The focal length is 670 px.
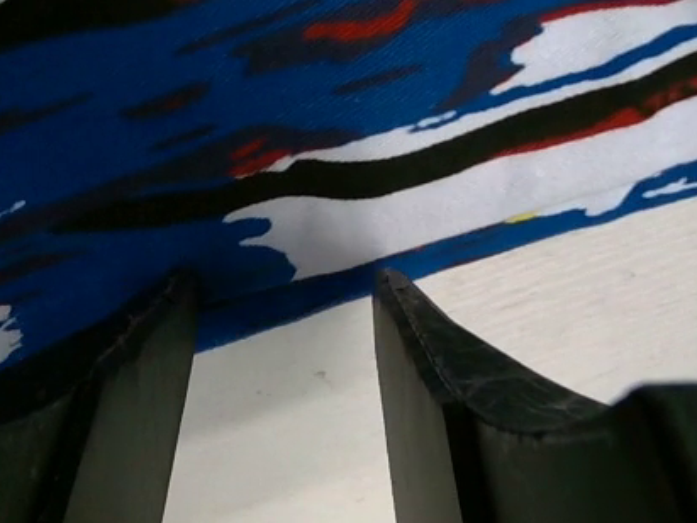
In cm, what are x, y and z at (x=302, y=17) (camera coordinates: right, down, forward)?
(-0.8, -4.5, 12.0)

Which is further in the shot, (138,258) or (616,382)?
(616,382)

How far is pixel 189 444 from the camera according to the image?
0.609 ft

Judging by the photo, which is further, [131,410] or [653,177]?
[653,177]

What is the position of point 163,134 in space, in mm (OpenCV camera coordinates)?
(-36, -25, 127)

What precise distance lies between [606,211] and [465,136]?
0.049m

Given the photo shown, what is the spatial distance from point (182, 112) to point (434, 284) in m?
0.079

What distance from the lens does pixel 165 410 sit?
124mm

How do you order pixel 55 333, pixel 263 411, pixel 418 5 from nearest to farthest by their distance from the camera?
pixel 418 5 → pixel 55 333 → pixel 263 411

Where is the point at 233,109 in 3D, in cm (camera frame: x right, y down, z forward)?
(-2.3, -3.0, 12.8)

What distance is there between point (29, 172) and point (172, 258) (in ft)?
0.116

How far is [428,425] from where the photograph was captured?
0.084m

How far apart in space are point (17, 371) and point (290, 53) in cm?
7.3

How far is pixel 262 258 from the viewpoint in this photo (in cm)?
15.2

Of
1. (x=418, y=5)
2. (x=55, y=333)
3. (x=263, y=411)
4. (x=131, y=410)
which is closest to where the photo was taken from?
(x=131, y=410)

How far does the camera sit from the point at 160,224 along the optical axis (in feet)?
0.457

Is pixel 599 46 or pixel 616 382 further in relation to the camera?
pixel 616 382

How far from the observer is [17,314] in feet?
0.471

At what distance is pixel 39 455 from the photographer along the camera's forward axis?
6.7cm

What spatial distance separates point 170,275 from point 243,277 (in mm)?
20

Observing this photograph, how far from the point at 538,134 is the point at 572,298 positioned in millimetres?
57

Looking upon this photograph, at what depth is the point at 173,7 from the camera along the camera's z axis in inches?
4.44

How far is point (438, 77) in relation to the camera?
0.135 m
